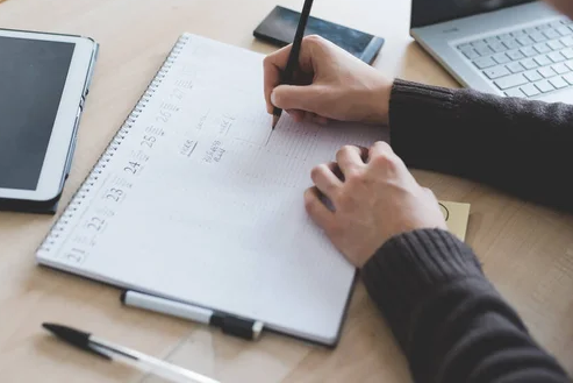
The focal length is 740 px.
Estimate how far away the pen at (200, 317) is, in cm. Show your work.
Opposite edges: (120, 295), (260, 332)
Physical size across the line of sight: about 13.5 cm
Apparent size = sqrt((260 - 120)^2 + (332 - 295)^2) = 145 px
Depth = focal length * physical size / apparent size = 740 * 13.5 / 145 = 68.9 cm
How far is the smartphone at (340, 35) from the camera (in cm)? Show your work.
Opposite edges: (261, 21), (376, 57)
Physical size across the line of sight: about 16.7 cm
Apparent size = sqrt((376 - 261)^2 + (57 - 21)^2) = 121 px
Depth = focal length * physical size / apparent size = 740 * 16.7 / 121 = 102.1 cm
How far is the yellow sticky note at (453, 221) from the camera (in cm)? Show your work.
Opposite edges: (461, 202), (461, 240)
Physical size across the line of sight: about 4.1 cm
Apparent size = 240 - 202 = 38 px
Depth = focal length * physical size / apparent size = 740 * 4.1 / 38 = 79.8 cm
